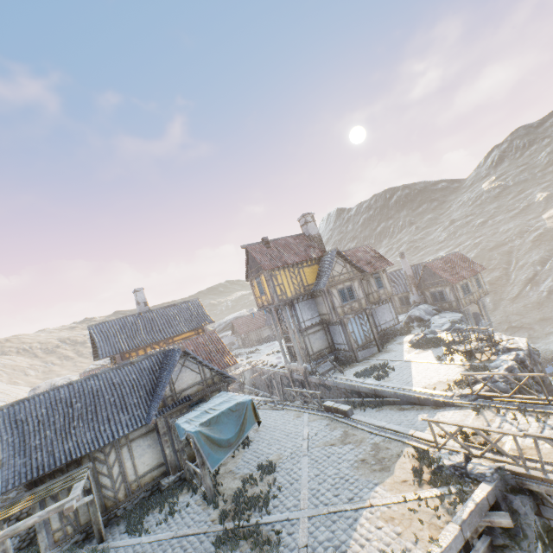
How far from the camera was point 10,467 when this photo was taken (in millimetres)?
11133

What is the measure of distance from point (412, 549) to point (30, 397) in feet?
54.7

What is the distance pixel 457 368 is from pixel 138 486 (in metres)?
18.5

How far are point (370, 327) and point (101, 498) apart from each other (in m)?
21.3

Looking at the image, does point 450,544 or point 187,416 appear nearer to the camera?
point 450,544

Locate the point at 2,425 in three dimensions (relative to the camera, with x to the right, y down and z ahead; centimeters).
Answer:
(-1216, 661, 1226)

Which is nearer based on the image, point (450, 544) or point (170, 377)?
point (450, 544)

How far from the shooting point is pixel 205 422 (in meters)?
12.2

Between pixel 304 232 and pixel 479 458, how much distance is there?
2299cm

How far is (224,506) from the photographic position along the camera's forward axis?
36.5ft

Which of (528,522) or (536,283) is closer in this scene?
(528,522)

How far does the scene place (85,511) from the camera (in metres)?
12.1

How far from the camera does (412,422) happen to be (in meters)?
13.5

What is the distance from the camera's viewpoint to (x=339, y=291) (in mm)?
24656

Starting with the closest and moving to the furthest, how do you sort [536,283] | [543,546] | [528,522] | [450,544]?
[450,544]
[528,522]
[543,546]
[536,283]

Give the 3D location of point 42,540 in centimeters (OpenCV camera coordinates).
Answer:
(-943, 1065, 1116)

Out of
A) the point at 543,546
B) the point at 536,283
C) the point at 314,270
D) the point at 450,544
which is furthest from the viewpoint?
the point at 536,283

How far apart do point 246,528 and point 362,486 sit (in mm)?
4321

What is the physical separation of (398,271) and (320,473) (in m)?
33.1

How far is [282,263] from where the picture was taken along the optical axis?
24.5 metres

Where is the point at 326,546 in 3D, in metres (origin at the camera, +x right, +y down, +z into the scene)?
(1.45, 7.89, 8.08)

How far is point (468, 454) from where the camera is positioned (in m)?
9.36

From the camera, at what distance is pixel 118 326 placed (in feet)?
80.8
